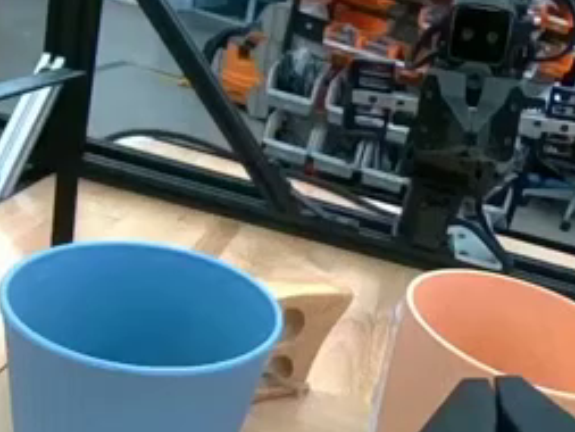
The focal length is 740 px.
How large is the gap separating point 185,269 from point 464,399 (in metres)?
0.185

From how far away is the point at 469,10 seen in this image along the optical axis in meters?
0.528

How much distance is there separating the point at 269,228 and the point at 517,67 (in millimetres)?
292

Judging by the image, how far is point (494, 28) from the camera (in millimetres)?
526

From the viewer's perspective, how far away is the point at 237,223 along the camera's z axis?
71.6cm

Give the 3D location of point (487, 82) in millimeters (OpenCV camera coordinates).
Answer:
(141, -93, 509)

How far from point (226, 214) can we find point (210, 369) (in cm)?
53.1

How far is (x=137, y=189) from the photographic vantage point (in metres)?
0.740

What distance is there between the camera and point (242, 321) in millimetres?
255

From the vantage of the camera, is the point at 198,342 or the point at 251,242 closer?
the point at 198,342

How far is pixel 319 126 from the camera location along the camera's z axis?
229.4cm

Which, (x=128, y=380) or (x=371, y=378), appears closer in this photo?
(x=128, y=380)

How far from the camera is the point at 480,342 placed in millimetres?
250

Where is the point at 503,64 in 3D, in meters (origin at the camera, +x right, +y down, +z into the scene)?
(0.160, -0.112, 0.535)

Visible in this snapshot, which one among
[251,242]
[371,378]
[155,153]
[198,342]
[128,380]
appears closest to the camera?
[128,380]

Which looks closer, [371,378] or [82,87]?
[371,378]

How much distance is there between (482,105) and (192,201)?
334mm

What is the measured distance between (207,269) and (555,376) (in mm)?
127

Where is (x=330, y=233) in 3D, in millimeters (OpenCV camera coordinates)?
(44, 17, 717)

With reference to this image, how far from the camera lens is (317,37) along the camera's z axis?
7.837 ft

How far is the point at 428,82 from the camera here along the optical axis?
0.521 m

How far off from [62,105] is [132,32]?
12.401 ft

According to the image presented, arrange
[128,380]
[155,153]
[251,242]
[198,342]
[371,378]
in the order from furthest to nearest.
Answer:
[155,153] → [251,242] → [371,378] → [198,342] → [128,380]
